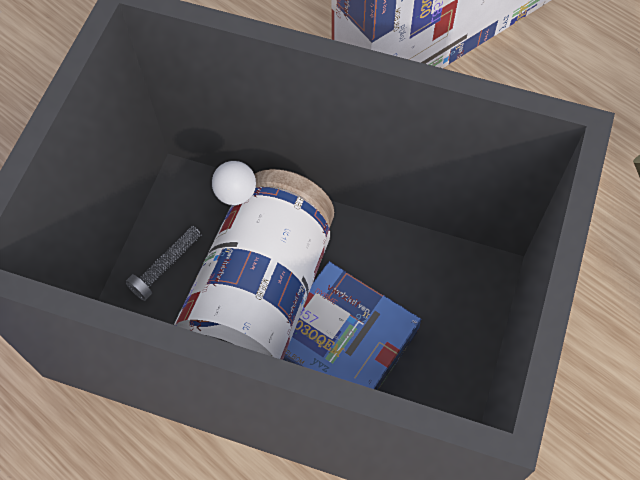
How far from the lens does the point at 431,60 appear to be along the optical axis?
26.18 inches

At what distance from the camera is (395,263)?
2.007 feet

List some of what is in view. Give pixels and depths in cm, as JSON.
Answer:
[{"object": "box", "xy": [350, 330], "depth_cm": 56.4}, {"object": "ball", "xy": [233, 182], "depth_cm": 53.4}]

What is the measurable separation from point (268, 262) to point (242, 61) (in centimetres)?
12.1

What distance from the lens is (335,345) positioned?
559 millimetres

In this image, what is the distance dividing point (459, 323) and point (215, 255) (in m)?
0.177

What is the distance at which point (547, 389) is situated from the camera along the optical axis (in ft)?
1.313

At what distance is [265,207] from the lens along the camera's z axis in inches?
21.38

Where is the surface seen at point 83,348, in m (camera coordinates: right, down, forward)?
(-0.127, 0.058, 0.465)

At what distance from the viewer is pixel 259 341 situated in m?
0.498

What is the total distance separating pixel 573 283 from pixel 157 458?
29.1 centimetres

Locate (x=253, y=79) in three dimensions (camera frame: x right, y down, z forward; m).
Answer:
(-0.041, -0.098, 0.528)

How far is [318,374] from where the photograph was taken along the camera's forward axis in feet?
1.328

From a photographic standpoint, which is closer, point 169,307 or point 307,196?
point 307,196

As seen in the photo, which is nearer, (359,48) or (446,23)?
(359,48)

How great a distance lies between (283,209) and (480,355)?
167 millimetres

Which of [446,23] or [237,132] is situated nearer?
[237,132]

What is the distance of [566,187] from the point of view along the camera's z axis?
1.547 feet
